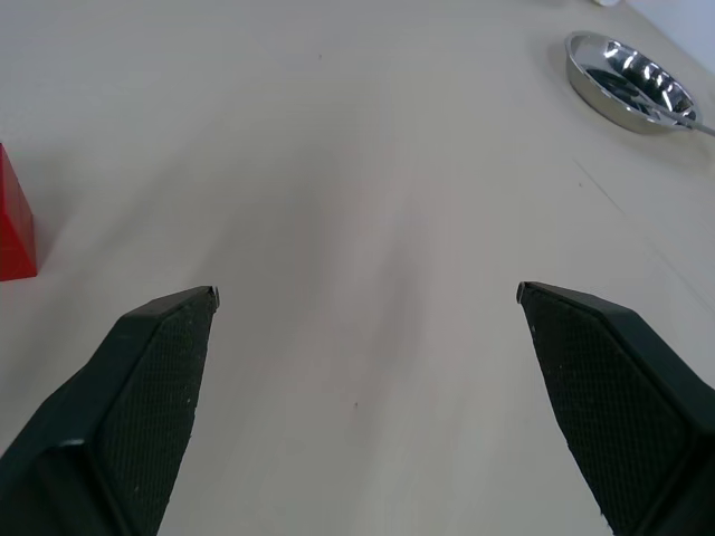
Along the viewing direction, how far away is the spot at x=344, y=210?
Approximately 225 mm.
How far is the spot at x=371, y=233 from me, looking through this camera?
Approximately 221 mm.
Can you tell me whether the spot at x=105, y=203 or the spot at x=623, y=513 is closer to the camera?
The spot at x=623, y=513.
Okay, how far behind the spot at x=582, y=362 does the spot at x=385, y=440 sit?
Approximately 84 mm.
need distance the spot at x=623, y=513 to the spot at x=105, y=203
Approximately 200 mm.
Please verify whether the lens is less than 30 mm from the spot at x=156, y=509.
No.
